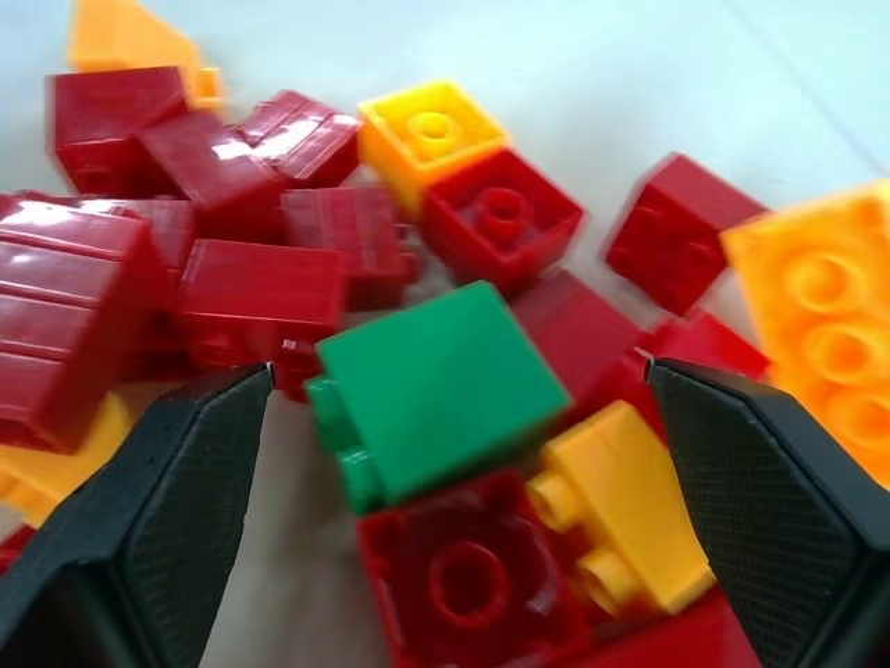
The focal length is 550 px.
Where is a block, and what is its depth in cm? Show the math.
Pixel: (665, 249)
Edges: (638, 286), (716, 177)
Size in the image = √((716 − 638)² + (286 − 177)²) = 134 px
Physical size ≈ 3.4 cm
Depth = focal length × physical size ÷ size in the image = 550 × 3.4 ÷ 134 = 14.0 cm
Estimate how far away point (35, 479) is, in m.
0.09
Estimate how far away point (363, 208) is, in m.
0.14
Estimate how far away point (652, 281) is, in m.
0.15
